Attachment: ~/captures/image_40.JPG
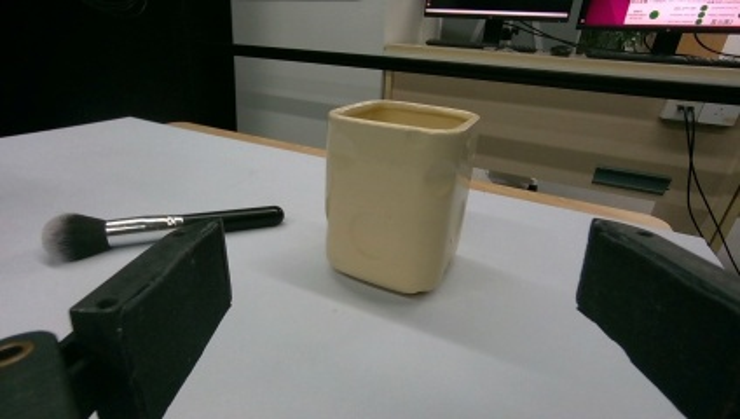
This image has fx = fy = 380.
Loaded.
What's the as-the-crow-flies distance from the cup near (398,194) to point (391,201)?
0.6 centimeters

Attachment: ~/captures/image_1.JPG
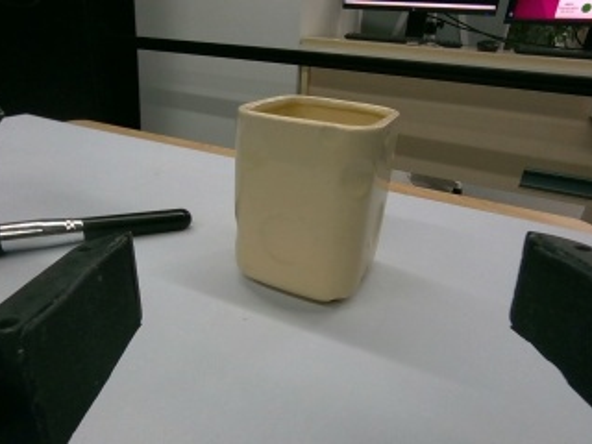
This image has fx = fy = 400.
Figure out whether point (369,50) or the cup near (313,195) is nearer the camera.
The cup near (313,195)

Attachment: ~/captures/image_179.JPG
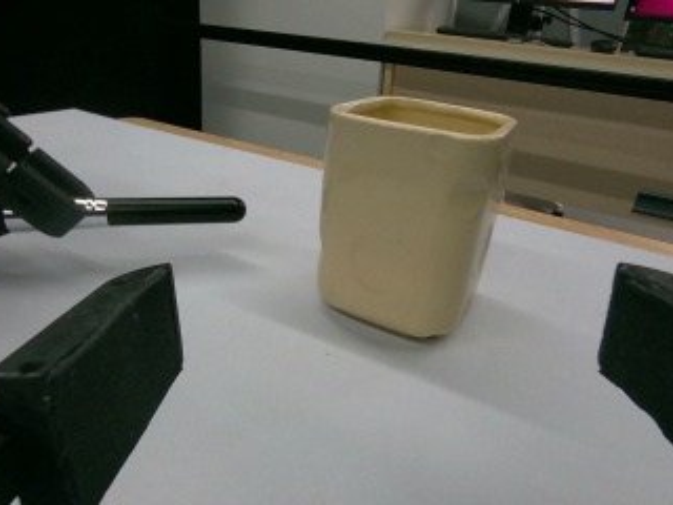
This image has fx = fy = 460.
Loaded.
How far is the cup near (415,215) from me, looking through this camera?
20.4 centimeters

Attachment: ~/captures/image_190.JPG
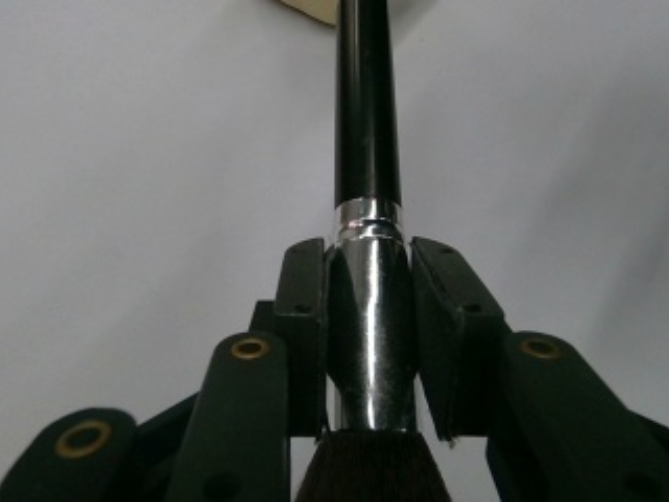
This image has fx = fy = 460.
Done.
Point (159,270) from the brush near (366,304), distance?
12.5 centimeters

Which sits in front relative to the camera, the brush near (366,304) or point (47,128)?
The brush near (366,304)

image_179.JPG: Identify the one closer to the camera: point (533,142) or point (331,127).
Point (331,127)

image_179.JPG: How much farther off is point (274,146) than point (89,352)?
170.6 centimeters

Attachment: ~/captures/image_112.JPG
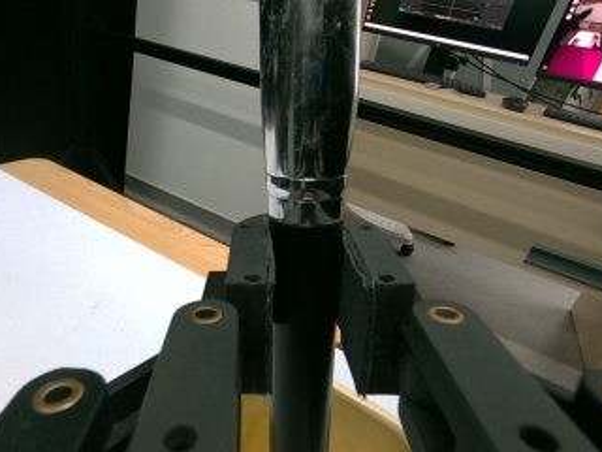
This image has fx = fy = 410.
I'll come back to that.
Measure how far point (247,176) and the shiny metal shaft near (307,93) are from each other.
151.7 centimeters

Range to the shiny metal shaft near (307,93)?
7.3 centimeters

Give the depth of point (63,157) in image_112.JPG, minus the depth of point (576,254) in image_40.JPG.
104.8 centimeters

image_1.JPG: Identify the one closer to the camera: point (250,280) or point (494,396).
Point (494,396)

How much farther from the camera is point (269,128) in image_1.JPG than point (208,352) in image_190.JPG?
3.7 centimeters

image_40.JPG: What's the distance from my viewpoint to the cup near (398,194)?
21.2 centimeters

